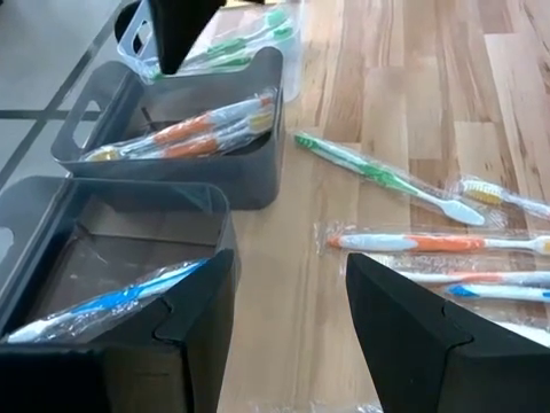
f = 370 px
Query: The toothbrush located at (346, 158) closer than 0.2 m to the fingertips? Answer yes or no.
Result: no
